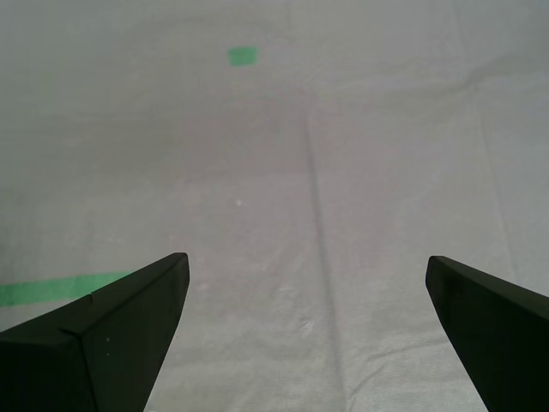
Q: What depth does the camera see pixel (14, 258) at?
A: 10.9in
Q: Distance to pixel (273, 377) exceeds distance to pixel (136, 331) by how much?
A: 7.4in
Q: How far is pixel (335, 132) from me, looking through this camera?
A: 11.9in
Q: Estimate how far from the lens pixel (316, 195) is.
A: 11.5in
Q: Camera-to-pixel (192, 92) range?
A: 12.2in
